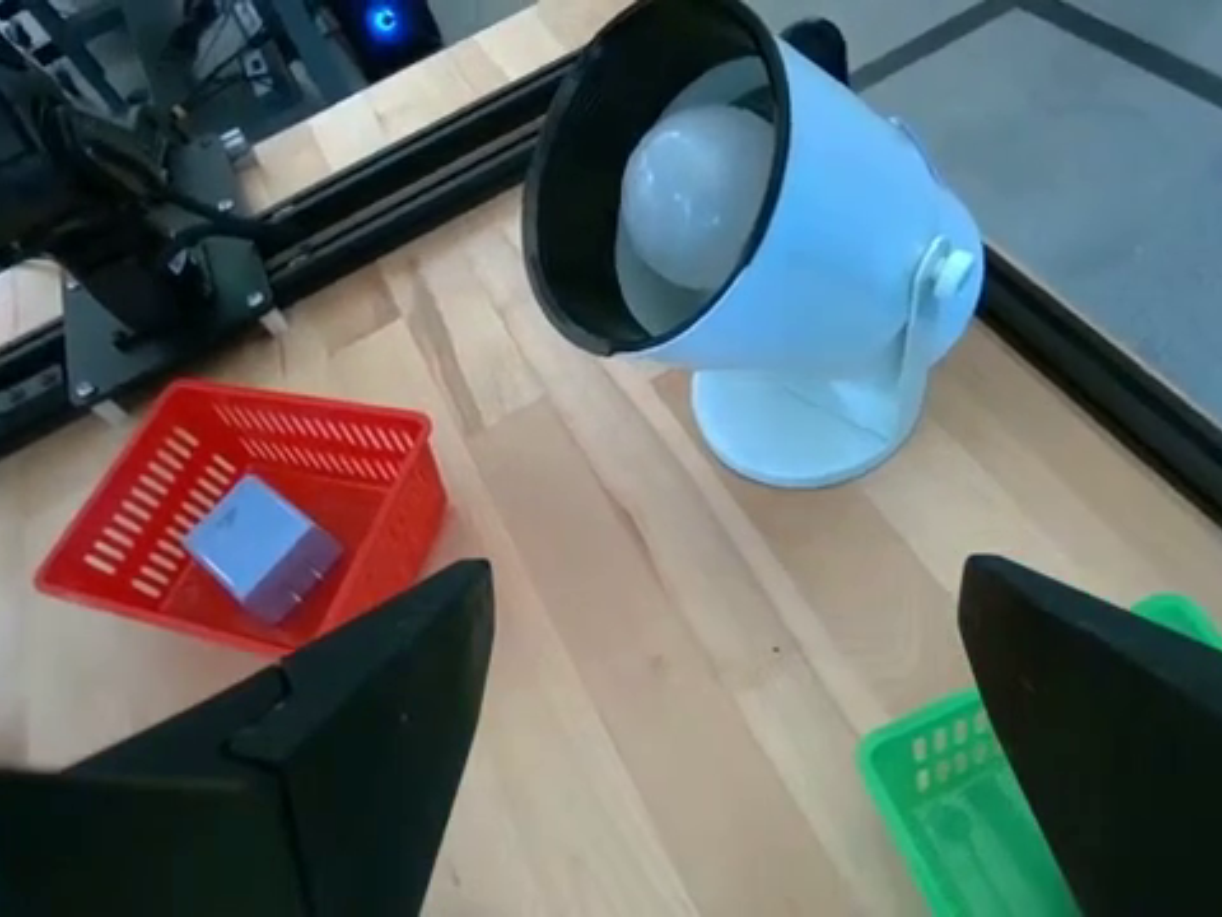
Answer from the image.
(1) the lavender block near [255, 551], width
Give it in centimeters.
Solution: About 5.9 centimeters.
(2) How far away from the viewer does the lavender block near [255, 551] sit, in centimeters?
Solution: About 36.8 centimeters from the camera.
